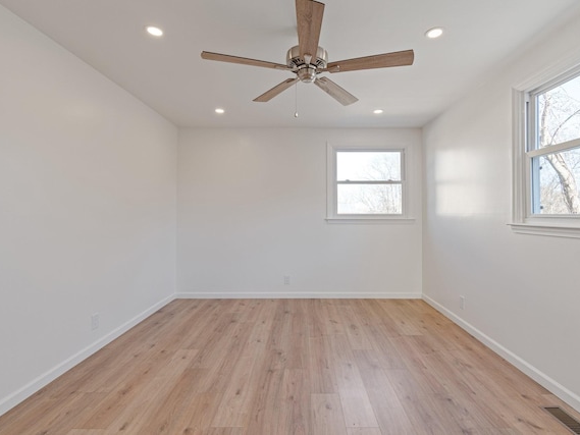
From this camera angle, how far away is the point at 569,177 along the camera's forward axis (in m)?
1.79

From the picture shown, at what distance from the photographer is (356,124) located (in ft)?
12.3

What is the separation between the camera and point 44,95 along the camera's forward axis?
1.98m

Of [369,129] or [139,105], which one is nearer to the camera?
[139,105]

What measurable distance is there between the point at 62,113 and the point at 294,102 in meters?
2.06

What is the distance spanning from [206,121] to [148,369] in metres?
2.95

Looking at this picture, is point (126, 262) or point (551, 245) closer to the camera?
point (551, 245)

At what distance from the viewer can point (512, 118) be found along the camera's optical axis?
2.15 meters

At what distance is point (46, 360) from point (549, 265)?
142 inches

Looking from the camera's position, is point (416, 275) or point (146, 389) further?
point (416, 275)

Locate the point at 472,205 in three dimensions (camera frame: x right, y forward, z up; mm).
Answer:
(1864, 2705, 125)

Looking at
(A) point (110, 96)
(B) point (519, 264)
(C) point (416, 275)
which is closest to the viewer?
(B) point (519, 264)

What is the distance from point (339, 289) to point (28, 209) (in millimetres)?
3405

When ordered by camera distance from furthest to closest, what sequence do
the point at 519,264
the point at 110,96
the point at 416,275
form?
the point at 416,275
the point at 110,96
the point at 519,264

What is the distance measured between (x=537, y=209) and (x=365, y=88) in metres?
1.80

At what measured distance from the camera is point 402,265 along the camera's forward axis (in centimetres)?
389

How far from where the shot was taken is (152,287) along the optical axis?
3407 millimetres

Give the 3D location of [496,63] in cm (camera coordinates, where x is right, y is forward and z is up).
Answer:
(171, 219, 127)

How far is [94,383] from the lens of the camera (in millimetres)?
1994

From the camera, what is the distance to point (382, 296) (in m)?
3.88

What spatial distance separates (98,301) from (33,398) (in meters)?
0.80

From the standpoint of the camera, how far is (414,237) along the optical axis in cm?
389

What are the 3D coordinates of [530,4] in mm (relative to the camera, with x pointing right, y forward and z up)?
(1449, 1586, 1281)
